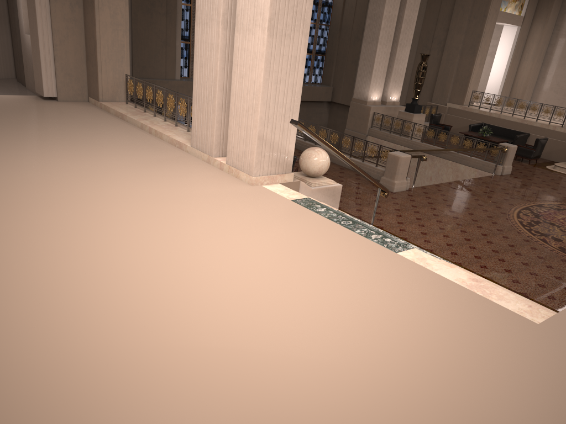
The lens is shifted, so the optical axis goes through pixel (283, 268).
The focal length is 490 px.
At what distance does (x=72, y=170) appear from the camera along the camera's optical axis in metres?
6.46

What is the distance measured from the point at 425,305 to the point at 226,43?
4.78 meters

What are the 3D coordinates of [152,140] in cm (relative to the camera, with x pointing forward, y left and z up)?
(851, 228, 223)

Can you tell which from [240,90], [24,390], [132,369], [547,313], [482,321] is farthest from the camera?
[240,90]

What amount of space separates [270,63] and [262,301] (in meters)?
3.63

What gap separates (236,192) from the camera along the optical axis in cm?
644

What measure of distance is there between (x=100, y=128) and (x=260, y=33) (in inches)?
164

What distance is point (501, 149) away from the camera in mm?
13270

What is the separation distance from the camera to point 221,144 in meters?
7.45

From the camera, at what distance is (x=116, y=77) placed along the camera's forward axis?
34.8 ft

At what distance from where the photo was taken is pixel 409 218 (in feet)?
30.8

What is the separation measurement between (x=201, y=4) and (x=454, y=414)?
6466 millimetres

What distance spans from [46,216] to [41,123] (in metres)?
4.60

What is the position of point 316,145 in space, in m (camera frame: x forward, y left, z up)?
(13.23, -0.91, 3.33)

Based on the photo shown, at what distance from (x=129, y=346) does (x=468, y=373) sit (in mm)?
2350

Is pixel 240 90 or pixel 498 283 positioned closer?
pixel 240 90

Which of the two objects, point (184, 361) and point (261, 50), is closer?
point (184, 361)

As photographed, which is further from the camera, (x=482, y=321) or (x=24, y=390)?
(x=482, y=321)

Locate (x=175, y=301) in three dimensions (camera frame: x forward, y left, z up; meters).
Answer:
(3.82, 0.84, -0.27)

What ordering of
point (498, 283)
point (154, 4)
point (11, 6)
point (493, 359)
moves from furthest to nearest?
1. point (154, 4)
2. point (11, 6)
3. point (498, 283)
4. point (493, 359)

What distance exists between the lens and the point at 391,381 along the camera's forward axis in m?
3.24

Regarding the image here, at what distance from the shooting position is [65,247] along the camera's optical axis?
4.44 m

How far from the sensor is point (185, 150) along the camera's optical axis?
8045mm
